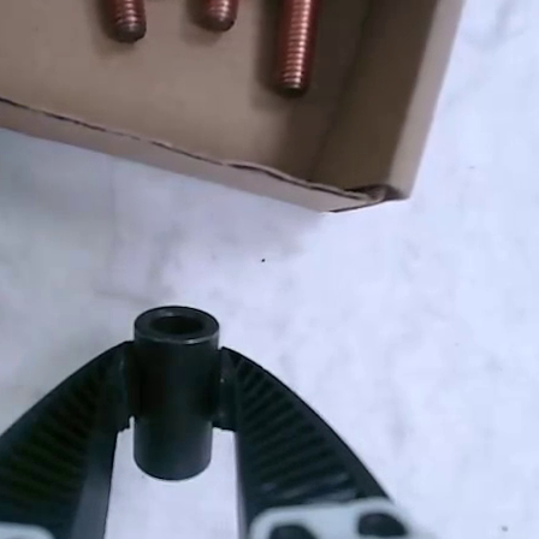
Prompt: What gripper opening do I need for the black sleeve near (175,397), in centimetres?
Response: 2.1 centimetres

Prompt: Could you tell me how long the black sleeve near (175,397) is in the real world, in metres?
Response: 0.041 metres

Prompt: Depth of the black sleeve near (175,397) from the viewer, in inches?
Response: 4.9 inches

